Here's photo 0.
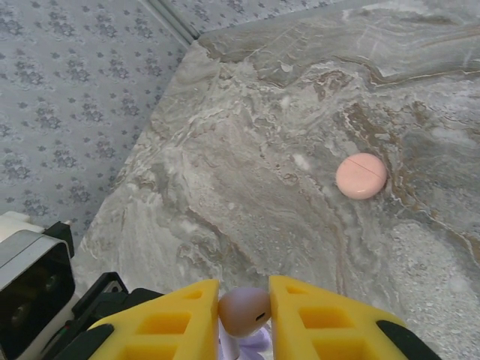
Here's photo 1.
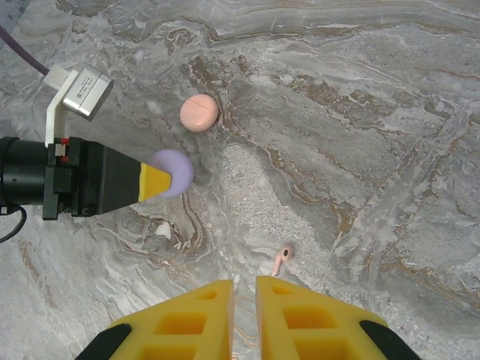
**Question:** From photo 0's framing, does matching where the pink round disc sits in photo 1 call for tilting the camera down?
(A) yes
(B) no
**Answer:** A

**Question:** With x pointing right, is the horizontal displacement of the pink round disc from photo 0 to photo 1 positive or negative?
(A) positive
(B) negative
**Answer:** B

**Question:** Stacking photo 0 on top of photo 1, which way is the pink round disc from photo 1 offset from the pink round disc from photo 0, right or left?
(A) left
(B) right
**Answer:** A

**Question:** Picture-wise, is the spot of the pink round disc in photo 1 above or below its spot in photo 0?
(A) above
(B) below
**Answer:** A

